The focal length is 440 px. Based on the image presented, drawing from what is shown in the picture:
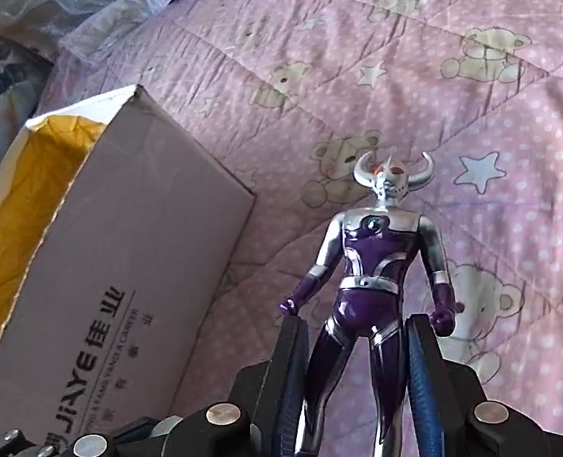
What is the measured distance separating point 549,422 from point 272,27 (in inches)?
17.05

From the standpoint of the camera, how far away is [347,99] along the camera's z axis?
1.024 ft

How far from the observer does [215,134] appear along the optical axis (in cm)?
39.0

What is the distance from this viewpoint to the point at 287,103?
35.3 cm

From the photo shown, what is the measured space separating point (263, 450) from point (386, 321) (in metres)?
0.05

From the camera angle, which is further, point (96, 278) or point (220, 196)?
point (220, 196)

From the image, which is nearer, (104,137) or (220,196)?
(104,137)

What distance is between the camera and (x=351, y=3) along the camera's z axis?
386mm

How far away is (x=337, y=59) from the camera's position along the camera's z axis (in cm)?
34.7

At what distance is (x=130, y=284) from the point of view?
233mm

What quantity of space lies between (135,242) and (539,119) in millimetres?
235

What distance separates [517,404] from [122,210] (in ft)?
0.69

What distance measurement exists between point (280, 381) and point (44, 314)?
156 mm

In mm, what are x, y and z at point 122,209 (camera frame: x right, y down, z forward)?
(-84, -9, 225)

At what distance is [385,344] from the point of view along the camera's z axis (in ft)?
0.36

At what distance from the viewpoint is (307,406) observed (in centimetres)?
11.5

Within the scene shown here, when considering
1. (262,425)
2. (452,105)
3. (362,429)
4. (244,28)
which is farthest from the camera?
(244,28)

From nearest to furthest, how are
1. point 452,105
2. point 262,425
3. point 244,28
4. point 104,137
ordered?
point 262,425 < point 104,137 < point 452,105 < point 244,28

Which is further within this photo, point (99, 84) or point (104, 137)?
point (99, 84)

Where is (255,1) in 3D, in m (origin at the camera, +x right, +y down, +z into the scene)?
(-0.040, -0.277, 0.499)

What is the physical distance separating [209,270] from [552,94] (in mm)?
236

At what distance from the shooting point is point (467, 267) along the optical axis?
202 millimetres

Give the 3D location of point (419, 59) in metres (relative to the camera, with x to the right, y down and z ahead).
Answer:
(0.097, -0.123, 0.294)
